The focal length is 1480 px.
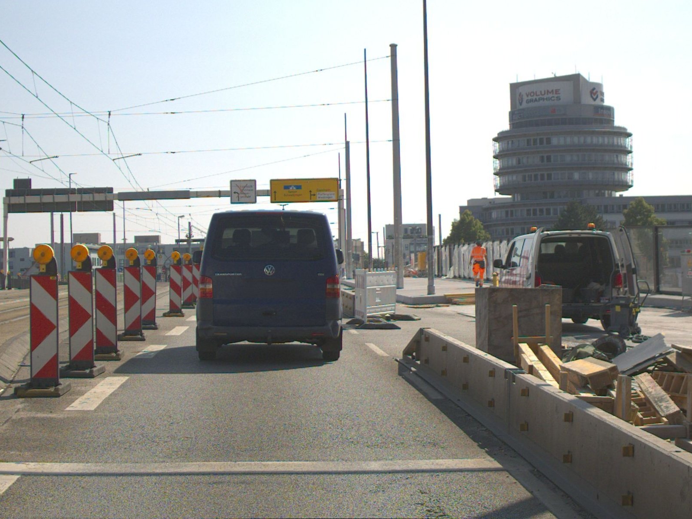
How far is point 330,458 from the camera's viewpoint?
10608mm

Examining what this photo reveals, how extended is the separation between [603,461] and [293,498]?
1.86 meters

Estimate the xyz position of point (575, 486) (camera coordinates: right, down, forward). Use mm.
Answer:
(1424, 1401, 9221)

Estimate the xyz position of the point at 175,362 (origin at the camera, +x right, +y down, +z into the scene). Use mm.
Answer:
(-2201, 1315, 19102)

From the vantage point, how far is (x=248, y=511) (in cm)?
856

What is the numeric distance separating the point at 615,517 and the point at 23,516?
329cm

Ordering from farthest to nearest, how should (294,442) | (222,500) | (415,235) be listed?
(415,235), (294,442), (222,500)

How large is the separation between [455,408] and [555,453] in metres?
3.80

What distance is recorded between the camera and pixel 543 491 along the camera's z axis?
9.14 meters

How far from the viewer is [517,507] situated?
8.59m

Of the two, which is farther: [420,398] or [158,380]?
[158,380]

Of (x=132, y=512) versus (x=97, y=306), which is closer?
(x=132, y=512)

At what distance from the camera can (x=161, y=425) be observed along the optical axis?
12.2 meters

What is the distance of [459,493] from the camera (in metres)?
9.09

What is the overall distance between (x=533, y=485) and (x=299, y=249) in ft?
29.3

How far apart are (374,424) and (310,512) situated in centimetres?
413

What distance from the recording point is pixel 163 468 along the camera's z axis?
396 inches

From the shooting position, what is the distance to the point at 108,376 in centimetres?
1678

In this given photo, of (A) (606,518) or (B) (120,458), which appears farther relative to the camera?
(B) (120,458)

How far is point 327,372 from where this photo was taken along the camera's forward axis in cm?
1765

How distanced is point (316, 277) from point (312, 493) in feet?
29.5

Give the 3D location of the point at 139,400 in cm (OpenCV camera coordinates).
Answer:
(-200, 135, 1429)

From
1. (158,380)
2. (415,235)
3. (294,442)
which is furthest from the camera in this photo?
(415,235)
